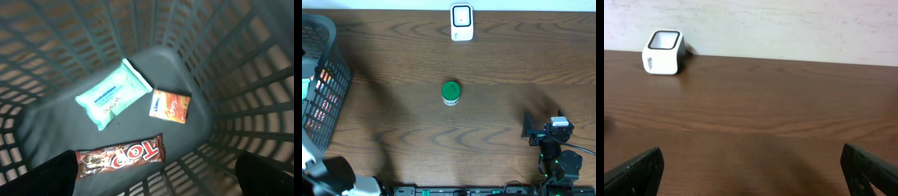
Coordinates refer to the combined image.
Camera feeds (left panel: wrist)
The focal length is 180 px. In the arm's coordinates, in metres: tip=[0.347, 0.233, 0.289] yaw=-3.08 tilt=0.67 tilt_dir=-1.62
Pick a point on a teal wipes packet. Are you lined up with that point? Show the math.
Teal wipes packet: pixel (113, 93)
Going straight down, the gripper lands at: (142, 142)
Offset right in the image: about -0.059 m
Offset up in the image: about 0.091 m
Image right, in the arm's axes = (cos(yaw), sin(yaw)) = (cos(-3.08), sin(-3.08)) = (-0.998, -0.062)
Image up, in the arm's axes = (-sin(yaw), cos(yaw)) = (0.062, -0.998)
Move = offset right * image right + offset up * image up = -0.059 * (-0.998, -0.062) + 0.091 * (0.062, -0.998) = (0.065, -0.087) m
New position = tip + move = (0.347, 0.233) + (0.065, -0.087) = (0.412, 0.146) m
Length of the move = sqrt(0.065^2 + (-0.087)^2) = 0.109 m
Lined up (within 0.02 m)? 0.109 >= 0.02, so no
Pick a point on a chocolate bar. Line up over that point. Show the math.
Chocolate bar: pixel (122, 155)
Going straight down, the gripper lands at: (142, 142)
Offset right in the image: about -0.037 m
Offset up in the image: about -0.025 m
Image right, in the arm's axes = (cos(yaw), sin(yaw)) = (cos(-3.08), sin(-3.08)) = (-0.998, -0.062)
Image up, in the arm's axes = (-sin(yaw), cos(yaw)) = (0.062, -0.998)
Move = offset right * image right + offset up * image up = -0.037 * (-0.998, -0.062) + (-0.025) * (0.062, -0.998) = (0.035, 0.027) m
New position = tip + move = (0.347, 0.233) + (0.035, 0.027) = (0.382, 0.260) m
Length of the move = sqrt(0.035^2 + 0.027^2) = 0.044 m
Lined up before the move (within 0.02 m)? 0.044 >= 0.02, so no
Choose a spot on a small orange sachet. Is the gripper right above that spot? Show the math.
Small orange sachet: pixel (170, 106)
Going straight down, the gripper lands at: (142, 142)
Offset right in the image: about 0.051 m
Offset up in the image: about 0.070 m
Image right, in the arm's axes = (cos(yaw), sin(yaw)) = (cos(-3.08), sin(-3.08)) = (-0.998, -0.062)
Image up, in the arm's axes = (-sin(yaw), cos(yaw)) = (0.062, -0.998)
Move = offset right * image right + offset up * image up = 0.051 * (-0.998, -0.062) + 0.070 * (0.062, -0.998) = (-0.047, -0.073) m
New position = tip + move = (0.347, 0.233) + (-0.047, -0.073) = (0.300, 0.160) m
Length of the move = sqrt((-0.047)^2 + (-0.073)^2) = 0.087 m
Lined up (within 0.02 m)? 0.087 >= 0.02, so no
